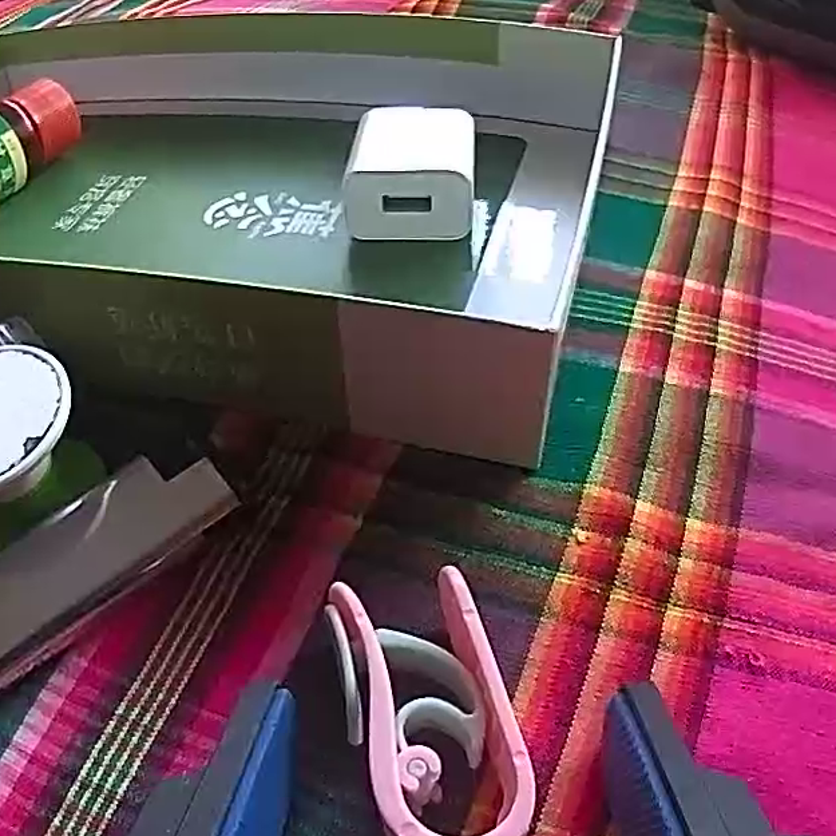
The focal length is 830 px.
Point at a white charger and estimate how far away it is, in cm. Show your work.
Pixel: (415, 157)
Endpoints: (345, 174), (474, 174)
Span in pixels = 474 − 345 = 129 px
Physical span ≈ 3.2 cm
Depth = focal length × physical span ÷ span in pixels = 830 × 3.2 ÷ 129 = 20.6 cm
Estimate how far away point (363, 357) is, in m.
0.15
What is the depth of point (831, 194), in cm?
23.3
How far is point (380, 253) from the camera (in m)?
0.20
